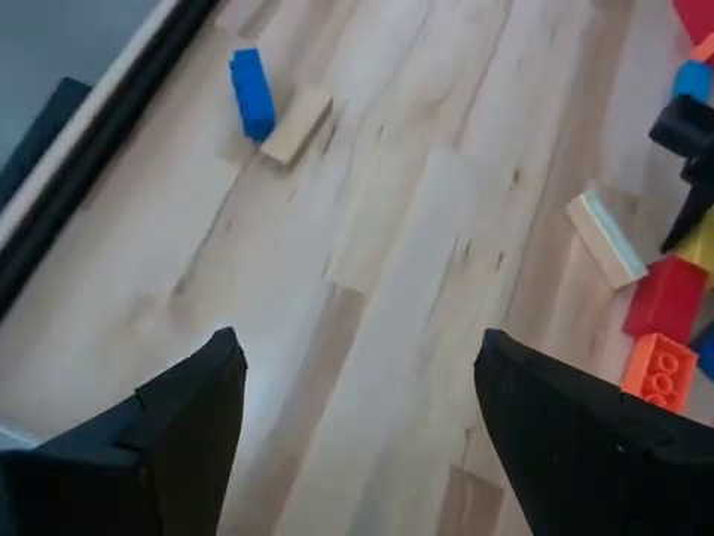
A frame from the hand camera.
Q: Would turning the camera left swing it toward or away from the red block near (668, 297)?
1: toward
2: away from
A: 2
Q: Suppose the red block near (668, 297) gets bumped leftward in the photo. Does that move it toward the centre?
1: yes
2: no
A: 1
